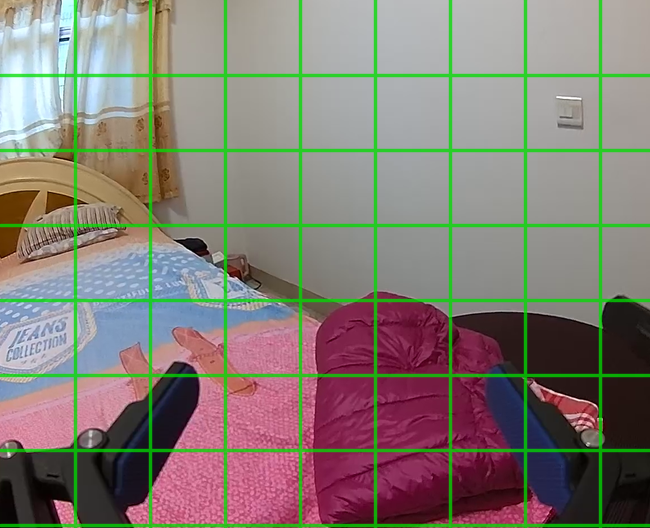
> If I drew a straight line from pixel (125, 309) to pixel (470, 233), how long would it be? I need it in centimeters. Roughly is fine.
109
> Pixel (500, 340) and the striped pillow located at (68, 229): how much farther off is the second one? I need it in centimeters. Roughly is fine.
78
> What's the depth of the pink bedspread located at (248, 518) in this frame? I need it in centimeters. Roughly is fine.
25
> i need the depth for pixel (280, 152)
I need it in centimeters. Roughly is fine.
179
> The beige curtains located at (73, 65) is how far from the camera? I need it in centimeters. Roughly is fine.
131
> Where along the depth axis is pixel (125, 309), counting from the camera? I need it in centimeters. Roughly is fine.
70
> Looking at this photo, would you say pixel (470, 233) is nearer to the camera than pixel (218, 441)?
nope
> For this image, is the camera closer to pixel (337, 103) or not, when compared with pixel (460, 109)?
nope
